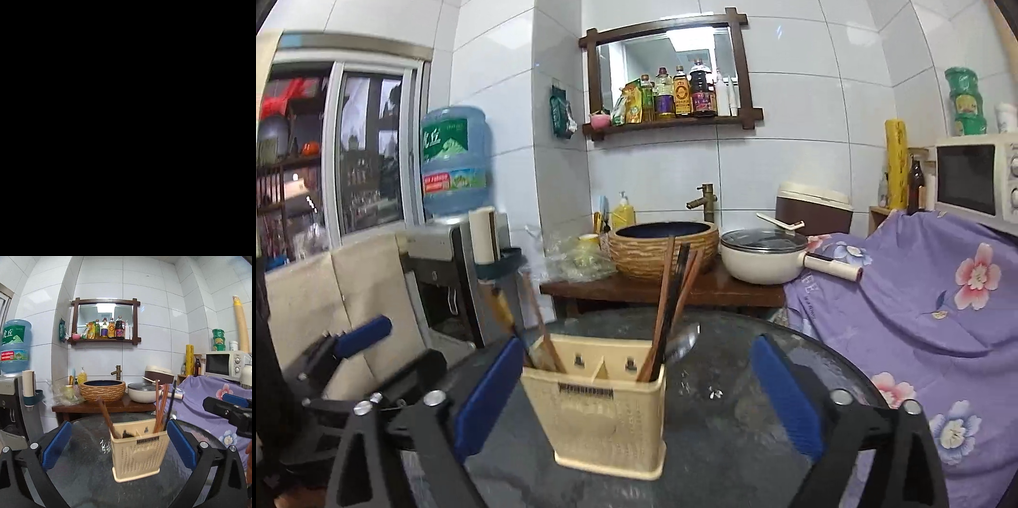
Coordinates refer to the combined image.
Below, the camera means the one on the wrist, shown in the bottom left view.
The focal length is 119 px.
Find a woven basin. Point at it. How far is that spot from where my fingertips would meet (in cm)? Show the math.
Where the fingertips would meet: pixel (119, 417), depth: about 13.1 cm
Woven basin: pixel (103, 390), depth: about 84.8 cm
Ahead = object depth - fingertip depth = 84.8 - 13.1 = 71.7 cm
Right of the fingertips: about -11.5 cm
Down from the fingertips: about -0.4 cm
Total distance = sqrt(ahead^2 + right^2 + down^2) = sqrt(71.7^2 + (-11.5)^2 + (-0.4)^2) = 72.6 cm
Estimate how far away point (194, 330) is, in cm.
115.0
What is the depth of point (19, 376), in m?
0.573
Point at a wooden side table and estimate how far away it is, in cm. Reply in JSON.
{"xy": [132, 406], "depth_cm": 86.6}
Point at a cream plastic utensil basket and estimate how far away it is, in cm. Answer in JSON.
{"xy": [137, 452], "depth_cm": 23.2}
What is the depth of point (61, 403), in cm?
84.8
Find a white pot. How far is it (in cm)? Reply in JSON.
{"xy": [144, 392], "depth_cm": 86.9}
